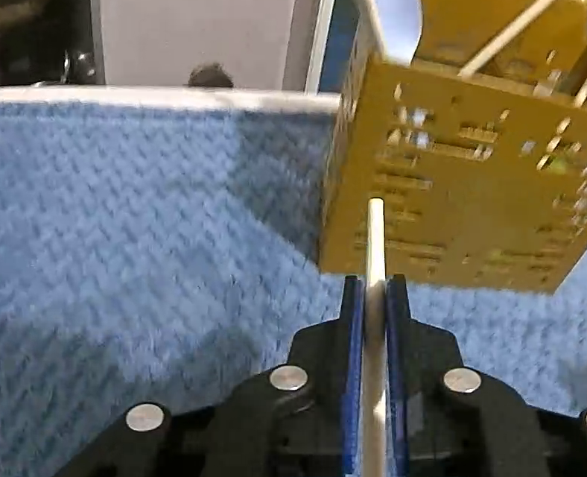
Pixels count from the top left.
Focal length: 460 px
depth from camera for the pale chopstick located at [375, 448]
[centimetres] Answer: 10.8 cm.
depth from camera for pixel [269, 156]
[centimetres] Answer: 30.8 cm.
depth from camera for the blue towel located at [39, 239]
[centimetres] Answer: 23.8 cm.
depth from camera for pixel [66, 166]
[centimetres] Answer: 27.8 cm.
